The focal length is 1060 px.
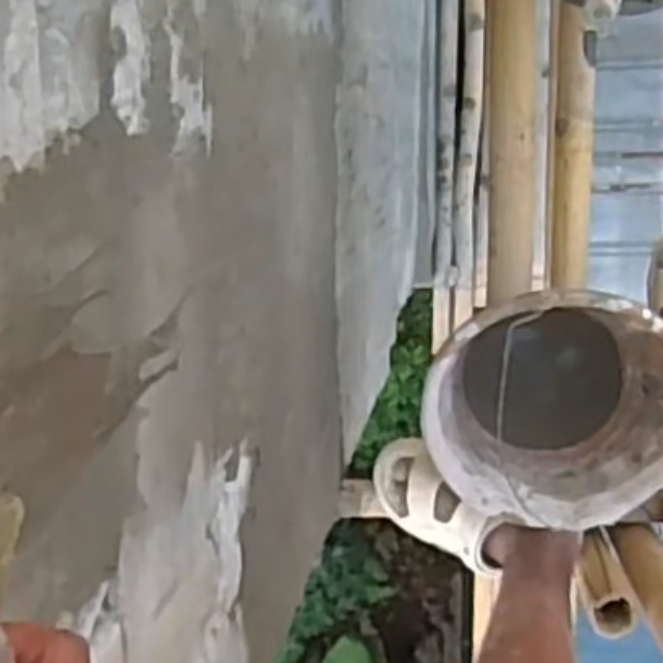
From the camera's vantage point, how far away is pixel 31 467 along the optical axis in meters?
0.46

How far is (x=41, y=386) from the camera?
46.9cm

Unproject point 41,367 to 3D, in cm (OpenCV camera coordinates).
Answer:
(-12.3, 1.4, 46.6)

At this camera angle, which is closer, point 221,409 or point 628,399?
point 221,409

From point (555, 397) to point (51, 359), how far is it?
0.85 m

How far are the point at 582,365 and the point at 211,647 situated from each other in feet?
2.08

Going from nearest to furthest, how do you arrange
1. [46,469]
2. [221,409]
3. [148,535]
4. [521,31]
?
[46,469] < [148,535] < [221,409] < [521,31]

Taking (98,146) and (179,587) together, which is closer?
(98,146)

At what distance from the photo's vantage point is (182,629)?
0.69 m

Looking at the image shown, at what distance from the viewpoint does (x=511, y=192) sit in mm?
1255

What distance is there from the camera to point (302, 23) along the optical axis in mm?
1074

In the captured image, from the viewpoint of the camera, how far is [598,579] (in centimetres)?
124.7

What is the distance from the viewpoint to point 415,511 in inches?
51.91

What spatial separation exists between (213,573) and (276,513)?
0.671ft

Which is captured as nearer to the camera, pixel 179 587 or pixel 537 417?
pixel 179 587

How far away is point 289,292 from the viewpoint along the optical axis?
3.384ft

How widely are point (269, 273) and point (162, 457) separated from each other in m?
0.32

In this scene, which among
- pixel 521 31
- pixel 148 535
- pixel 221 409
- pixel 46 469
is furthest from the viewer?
pixel 521 31

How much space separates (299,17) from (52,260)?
65.8 centimetres

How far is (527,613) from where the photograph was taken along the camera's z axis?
1116 mm

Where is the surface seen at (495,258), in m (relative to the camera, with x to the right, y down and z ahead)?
(0.200, -0.089, 1.275)

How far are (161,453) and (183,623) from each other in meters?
0.12

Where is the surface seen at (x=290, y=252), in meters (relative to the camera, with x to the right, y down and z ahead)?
(-0.039, -0.079, 1.039)
